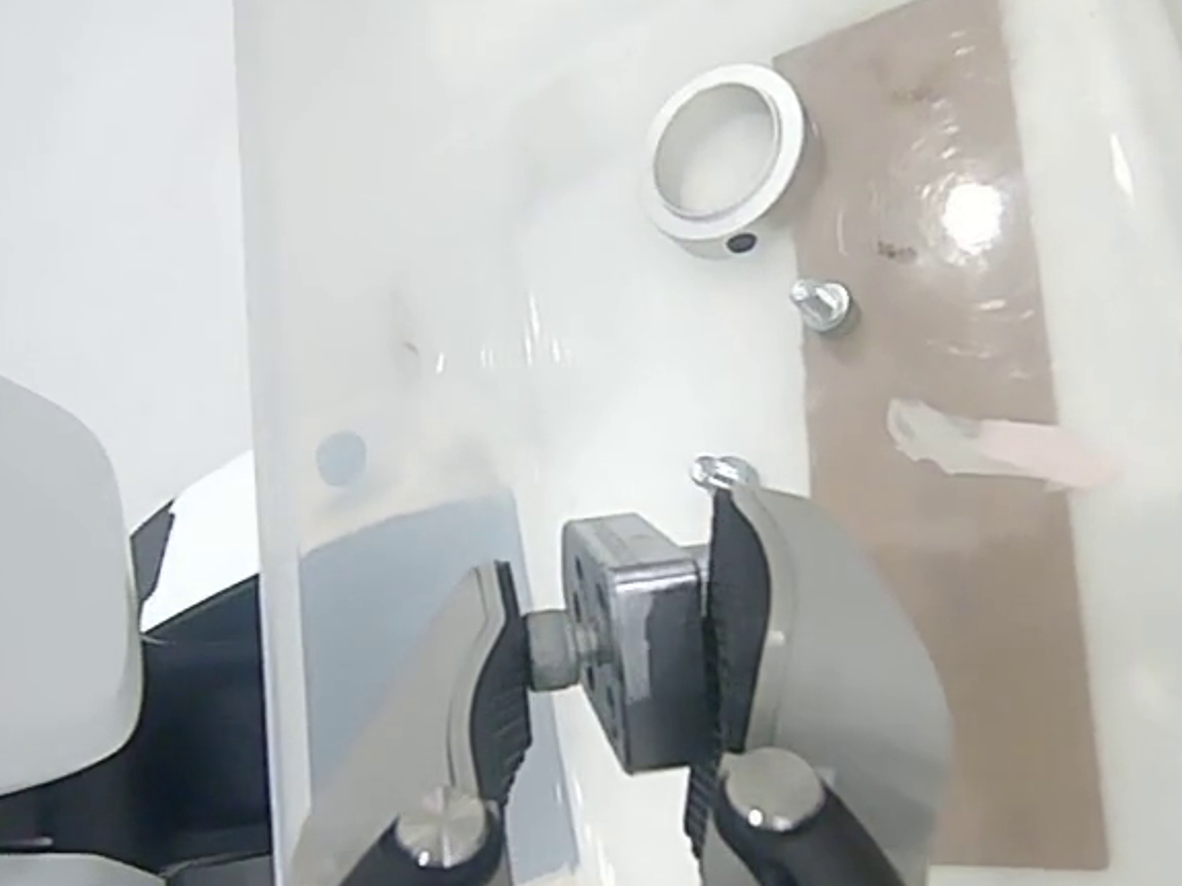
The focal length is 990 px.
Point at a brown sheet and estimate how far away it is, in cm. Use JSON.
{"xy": [961, 554], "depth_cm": 23.4}
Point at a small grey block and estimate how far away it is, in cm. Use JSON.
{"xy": [646, 650], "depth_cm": 11.8}
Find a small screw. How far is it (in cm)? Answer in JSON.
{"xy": [825, 305], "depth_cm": 24.5}
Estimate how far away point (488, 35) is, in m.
0.310
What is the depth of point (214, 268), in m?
1.529
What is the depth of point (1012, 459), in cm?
23.0
